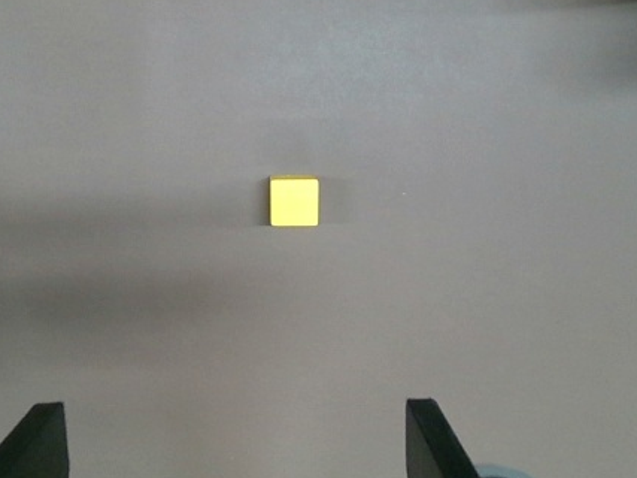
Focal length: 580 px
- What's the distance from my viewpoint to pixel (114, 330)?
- about 67.7 cm
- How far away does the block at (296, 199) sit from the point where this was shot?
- about 61.7 cm
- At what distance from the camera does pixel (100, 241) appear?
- about 65.2 cm
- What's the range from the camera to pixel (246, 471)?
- about 73.0 cm
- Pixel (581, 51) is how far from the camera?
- about 65.5 cm
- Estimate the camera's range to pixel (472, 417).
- about 73.9 cm
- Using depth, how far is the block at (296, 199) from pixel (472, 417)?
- about 35.8 cm
